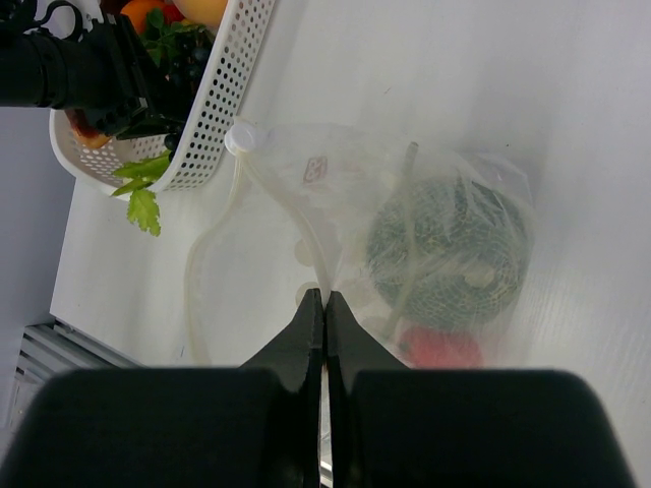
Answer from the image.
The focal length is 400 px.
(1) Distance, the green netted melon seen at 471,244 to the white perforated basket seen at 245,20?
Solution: 327 millimeters
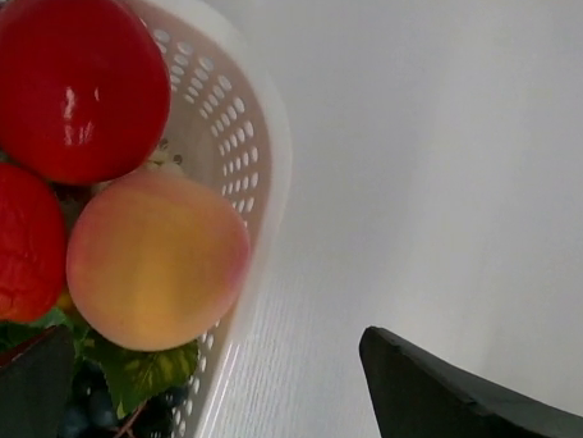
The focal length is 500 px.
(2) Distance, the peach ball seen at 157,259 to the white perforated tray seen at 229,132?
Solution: 101 millimeters
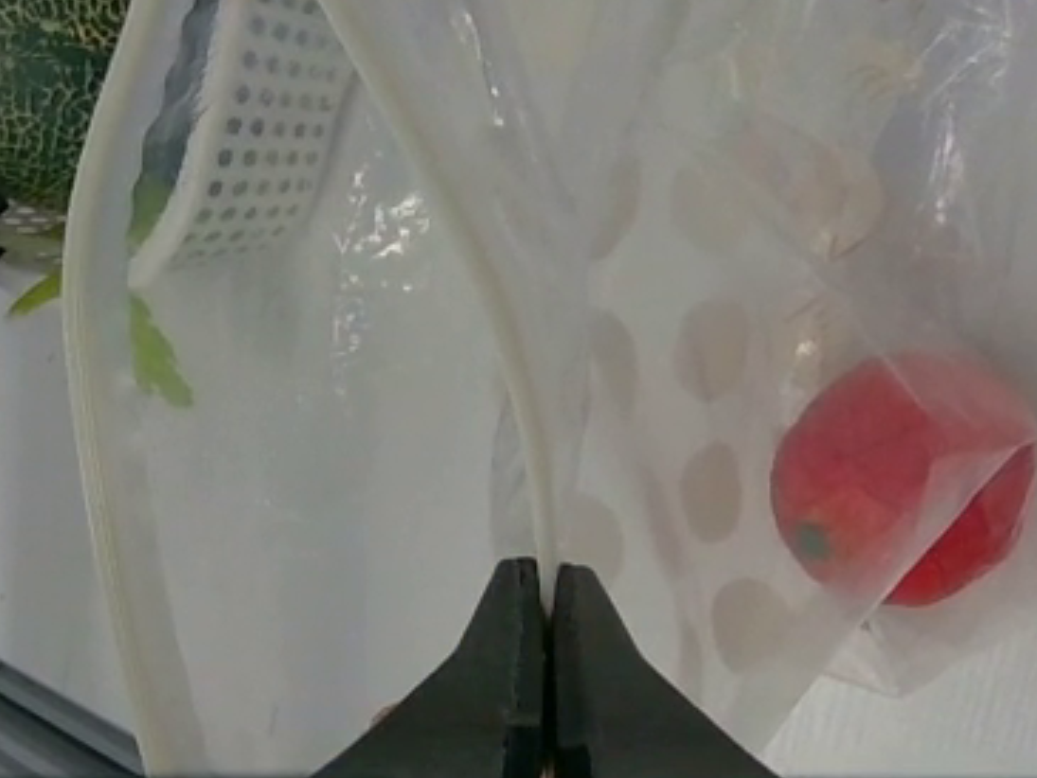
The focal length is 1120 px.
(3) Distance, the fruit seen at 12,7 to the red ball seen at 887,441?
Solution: 335 millimeters
